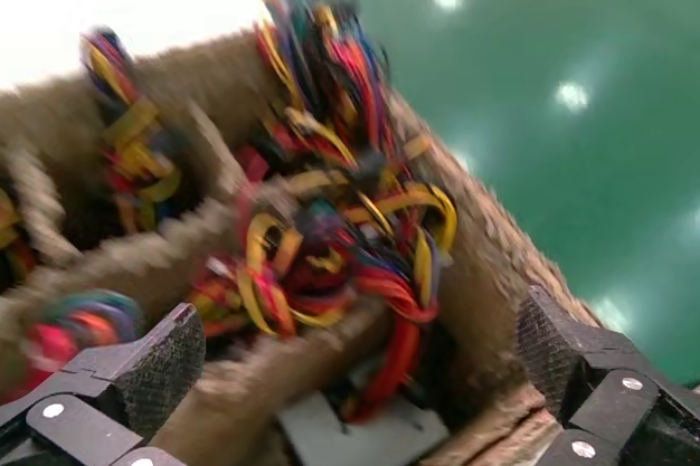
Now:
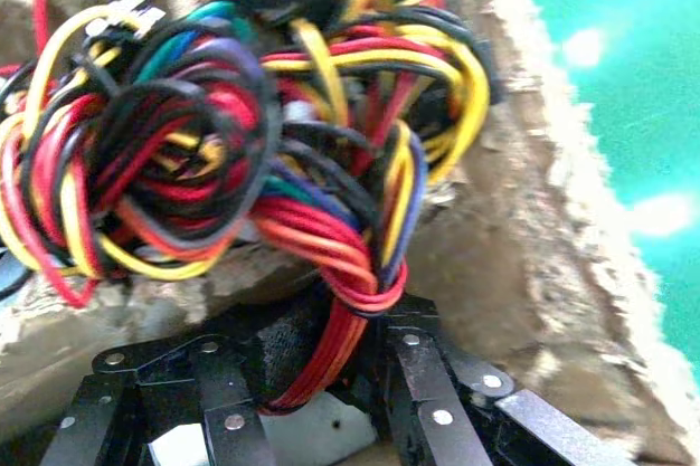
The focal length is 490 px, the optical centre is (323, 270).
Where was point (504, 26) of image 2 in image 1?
[443, 164]
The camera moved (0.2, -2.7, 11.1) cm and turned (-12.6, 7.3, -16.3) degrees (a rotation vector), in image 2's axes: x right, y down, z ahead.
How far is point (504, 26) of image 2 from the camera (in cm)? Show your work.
In image 1: (443, 164)
Lens distortion: small
Without the rotation = (443, 164) rotated by (12.6, -7.3, 16.3) degrees = (426, 82)
Parallax in x = 426 − 504 = -78 px
Pixels from centre = 426 − 323 = 103 px
Depth = (focal length × move right − pixels from centre × move ahead) ÷ parallax = (490 × 0.2 − 103 × 11.1) ÷ (-78) = (98 − 1143.3) ÷ (-78) = -1045.3 ÷ (-78) = 13.4 cm
